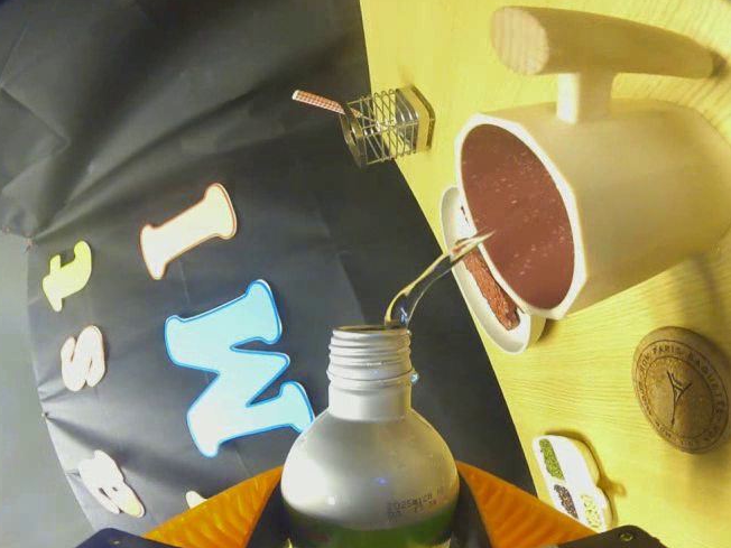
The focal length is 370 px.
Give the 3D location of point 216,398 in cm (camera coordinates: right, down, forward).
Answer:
(-29.6, 27.2, 64.4)

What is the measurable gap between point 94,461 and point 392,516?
42.52 inches

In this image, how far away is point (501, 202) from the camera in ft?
0.47

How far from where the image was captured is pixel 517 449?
1.725 ft

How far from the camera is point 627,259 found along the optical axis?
0.270 ft

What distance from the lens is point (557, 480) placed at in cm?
29.8

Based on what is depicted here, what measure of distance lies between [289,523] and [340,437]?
1.77 inches

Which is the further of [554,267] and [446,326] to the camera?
[446,326]

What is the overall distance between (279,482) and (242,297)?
2.060 feet

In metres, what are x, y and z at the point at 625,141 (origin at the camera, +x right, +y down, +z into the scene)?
(0.072, -0.046, 0.078)

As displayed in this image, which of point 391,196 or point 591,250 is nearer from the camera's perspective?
point 591,250

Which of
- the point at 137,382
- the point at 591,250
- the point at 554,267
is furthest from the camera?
the point at 137,382

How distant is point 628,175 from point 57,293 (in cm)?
132.9

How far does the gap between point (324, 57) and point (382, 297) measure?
70.4 cm

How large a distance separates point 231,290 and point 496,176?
670mm

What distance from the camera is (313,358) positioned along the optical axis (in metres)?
0.64

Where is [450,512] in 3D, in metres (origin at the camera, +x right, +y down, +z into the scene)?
(0.029, 0.090, 0.096)

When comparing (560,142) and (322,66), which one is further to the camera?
(322,66)

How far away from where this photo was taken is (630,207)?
7.8cm

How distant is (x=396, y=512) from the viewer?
8.6 cm

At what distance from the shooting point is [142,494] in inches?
24.31

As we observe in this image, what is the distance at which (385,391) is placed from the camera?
0.353 feet

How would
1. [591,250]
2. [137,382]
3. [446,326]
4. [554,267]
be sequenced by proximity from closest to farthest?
1. [591,250]
2. [554,267]
3. [446,326]
4. [137,382]
